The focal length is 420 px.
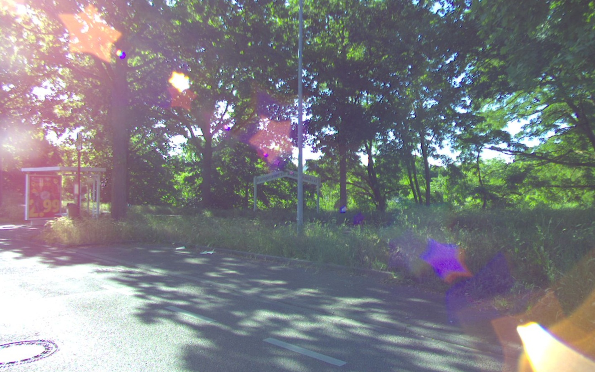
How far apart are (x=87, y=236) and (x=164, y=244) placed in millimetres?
2312

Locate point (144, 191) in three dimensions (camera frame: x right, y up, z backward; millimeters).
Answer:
(-11720, -366, -32220)

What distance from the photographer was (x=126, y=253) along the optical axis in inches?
427

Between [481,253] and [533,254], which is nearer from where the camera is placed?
[533,254]

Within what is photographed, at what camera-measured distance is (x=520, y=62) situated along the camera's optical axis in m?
4.37

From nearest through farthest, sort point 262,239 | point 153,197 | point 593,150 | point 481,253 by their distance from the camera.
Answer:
point 481,253 < point 262,239 < point 593,150 < point 153,197

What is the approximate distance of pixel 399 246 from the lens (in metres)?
8.11

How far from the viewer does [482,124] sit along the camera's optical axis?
23.7 meters

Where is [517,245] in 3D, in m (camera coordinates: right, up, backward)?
(3.36, -0.88, -6.33)

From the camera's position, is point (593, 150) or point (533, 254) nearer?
point (533, 254)

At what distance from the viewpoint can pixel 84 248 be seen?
11.5m

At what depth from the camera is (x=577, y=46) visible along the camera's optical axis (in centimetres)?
342

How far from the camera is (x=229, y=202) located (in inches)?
1023

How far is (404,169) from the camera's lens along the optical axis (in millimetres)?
19038

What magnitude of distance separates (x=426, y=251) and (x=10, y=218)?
2226 centimetres

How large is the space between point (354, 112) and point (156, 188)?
22.2m

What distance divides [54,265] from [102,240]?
103 inches

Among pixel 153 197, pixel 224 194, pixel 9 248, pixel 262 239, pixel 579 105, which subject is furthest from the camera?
pixel 153 197

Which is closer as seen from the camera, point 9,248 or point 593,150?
point 9,248

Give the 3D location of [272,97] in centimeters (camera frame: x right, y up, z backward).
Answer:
(-71, 245, -1179)

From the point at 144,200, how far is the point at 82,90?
9.62m

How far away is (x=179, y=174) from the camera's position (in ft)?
115

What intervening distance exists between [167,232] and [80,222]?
3362 mm
